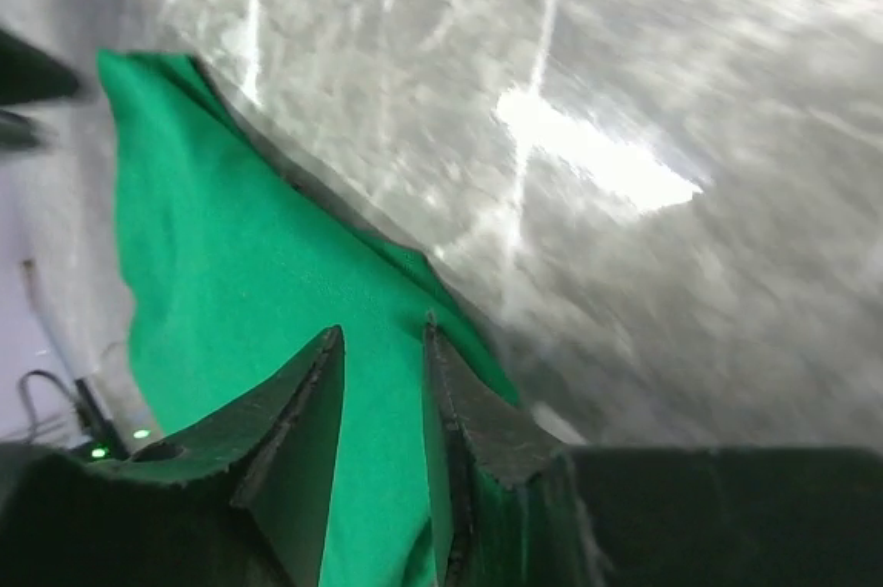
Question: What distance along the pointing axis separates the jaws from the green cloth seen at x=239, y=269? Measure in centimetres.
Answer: 4.9

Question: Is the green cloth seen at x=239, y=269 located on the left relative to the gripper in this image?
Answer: Yes

